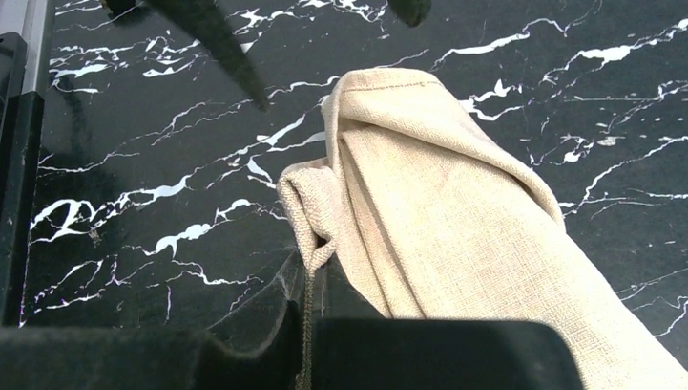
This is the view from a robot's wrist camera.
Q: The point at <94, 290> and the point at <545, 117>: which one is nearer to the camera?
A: the point at <94, 290>
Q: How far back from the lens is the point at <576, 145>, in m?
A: 0.214m
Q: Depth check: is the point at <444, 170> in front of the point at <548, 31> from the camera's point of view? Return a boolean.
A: true
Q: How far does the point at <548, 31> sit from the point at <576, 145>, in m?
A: 0.092m
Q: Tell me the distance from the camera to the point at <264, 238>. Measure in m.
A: 0.202m
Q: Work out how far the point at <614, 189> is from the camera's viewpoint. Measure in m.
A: 0.198m
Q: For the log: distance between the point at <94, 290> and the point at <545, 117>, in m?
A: 0.248m
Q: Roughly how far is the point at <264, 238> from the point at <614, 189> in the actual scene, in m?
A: 0.169m
